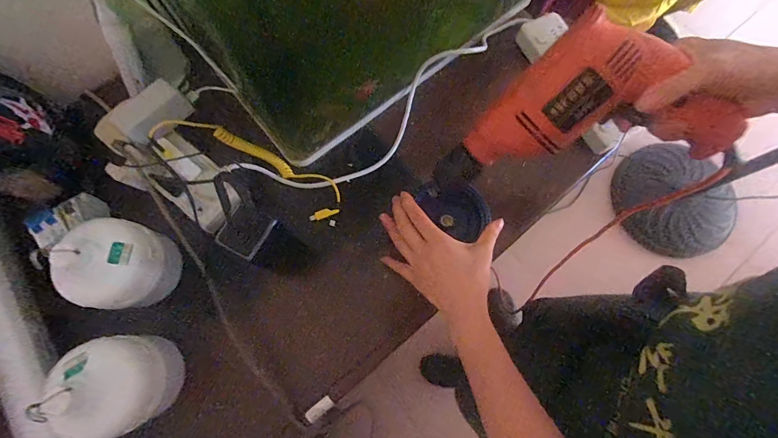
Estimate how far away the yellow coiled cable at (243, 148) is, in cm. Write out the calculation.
Edges: (155, 125), (339, 204)
Real size ≈ 25.8 cm
Apparent size = √((339 - 155)² + (204 - 125)²) = 200 px
Focal length ≈ 370 px
Distance from the camera = focal length × real size / apparent size = 370 × 25.8 / 200 = 47.7 cm
